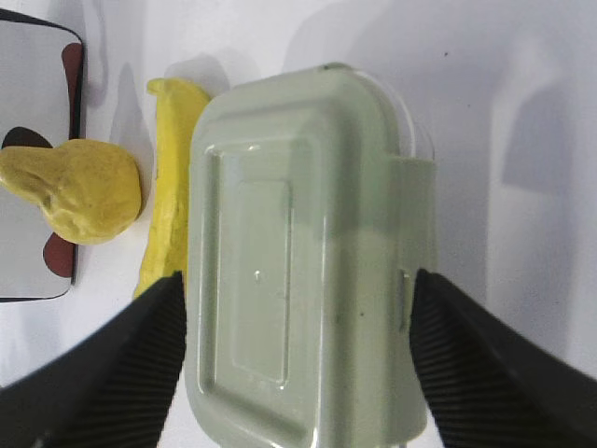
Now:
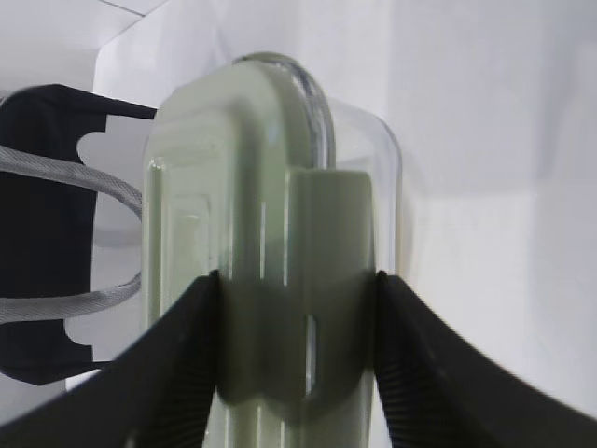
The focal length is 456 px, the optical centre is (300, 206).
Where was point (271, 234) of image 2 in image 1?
moved
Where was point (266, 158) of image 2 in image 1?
moved
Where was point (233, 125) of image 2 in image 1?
moved
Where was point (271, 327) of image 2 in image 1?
moved
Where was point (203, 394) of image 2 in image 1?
on the gripper
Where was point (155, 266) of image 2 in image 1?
moved
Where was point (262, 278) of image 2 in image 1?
moved
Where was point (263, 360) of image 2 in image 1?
moved
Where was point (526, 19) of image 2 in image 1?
out of view
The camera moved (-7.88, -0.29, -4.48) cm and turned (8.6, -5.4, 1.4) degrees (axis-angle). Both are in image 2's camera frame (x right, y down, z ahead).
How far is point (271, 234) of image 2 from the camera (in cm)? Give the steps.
Match in image 1: it moved, so can't triangulate
Estimated depth ≈ 10.5 cm
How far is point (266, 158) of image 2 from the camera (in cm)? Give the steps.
Match in image 1: it moved, so can't triangulate
Estimated depth ≈ 10.6 cm
